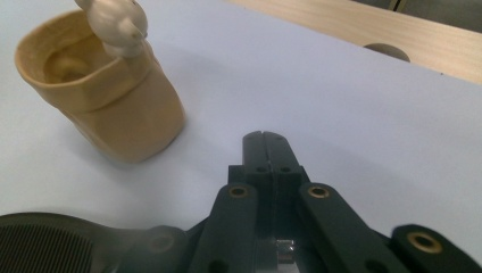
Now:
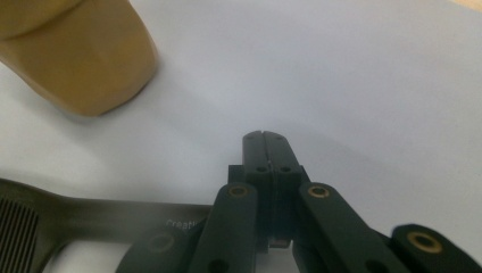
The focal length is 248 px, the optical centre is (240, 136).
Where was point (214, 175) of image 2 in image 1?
hidden
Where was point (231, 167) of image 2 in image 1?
on the gripper
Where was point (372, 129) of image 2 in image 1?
[358, 167]
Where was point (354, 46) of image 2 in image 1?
[339, 102]
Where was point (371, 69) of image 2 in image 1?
[354, 120]
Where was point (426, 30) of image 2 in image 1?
[396, 87]
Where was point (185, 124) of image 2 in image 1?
[207, 168]
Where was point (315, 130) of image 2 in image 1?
[311, 169]
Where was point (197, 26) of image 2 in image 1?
[214, 91]
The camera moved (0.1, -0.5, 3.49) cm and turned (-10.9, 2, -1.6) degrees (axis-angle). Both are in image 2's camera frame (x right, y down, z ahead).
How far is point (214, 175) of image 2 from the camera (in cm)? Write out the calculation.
Same point in image 1: hidden, so can't triangulate
Estimated depth ≈ 12.8 cm
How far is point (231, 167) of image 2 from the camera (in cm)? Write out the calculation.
Same point in image 1: it moves with the camera, so can't triangulate
Estimated depth ≈ 8.6 cm
